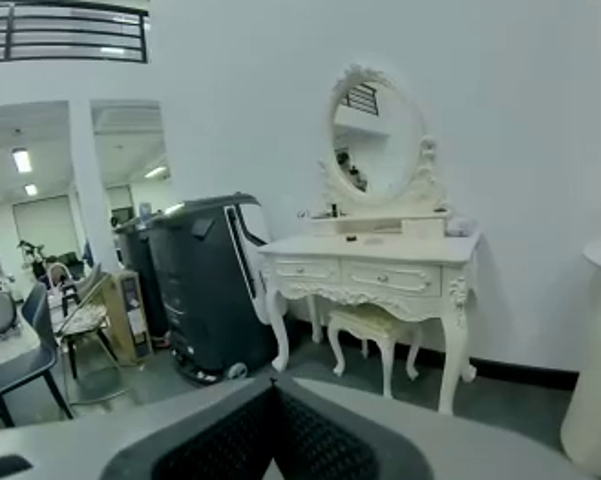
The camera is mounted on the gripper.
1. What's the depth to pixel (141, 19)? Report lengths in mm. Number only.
2497
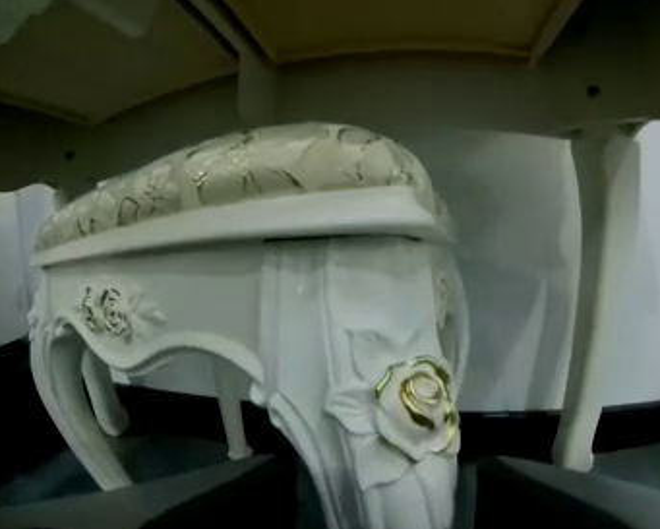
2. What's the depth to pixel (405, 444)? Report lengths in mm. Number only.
64
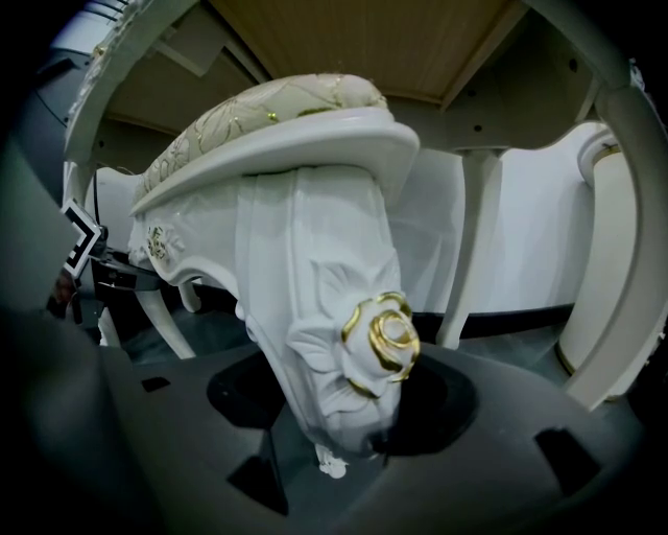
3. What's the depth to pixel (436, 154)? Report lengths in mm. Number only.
307
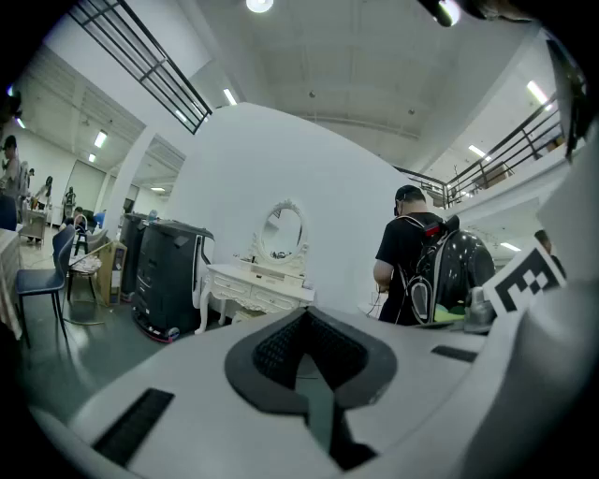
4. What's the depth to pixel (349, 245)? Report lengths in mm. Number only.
1400
